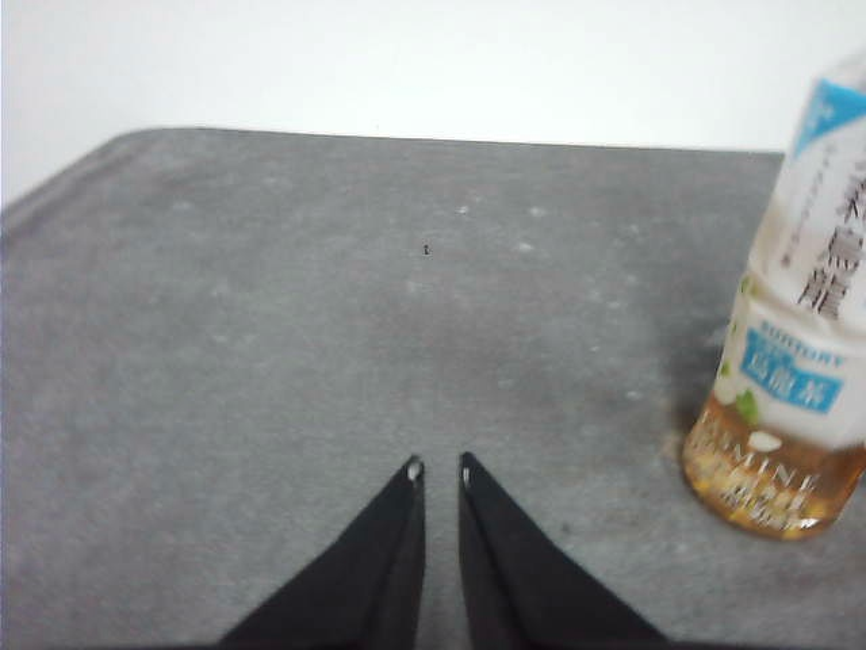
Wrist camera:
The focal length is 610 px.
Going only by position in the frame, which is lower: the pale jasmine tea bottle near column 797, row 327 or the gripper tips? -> The gripper tips
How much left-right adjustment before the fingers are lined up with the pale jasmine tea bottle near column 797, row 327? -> Right 116 mm
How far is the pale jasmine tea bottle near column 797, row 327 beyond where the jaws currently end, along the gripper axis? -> Approx. 87 mm
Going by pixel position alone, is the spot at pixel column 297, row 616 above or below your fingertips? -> Below
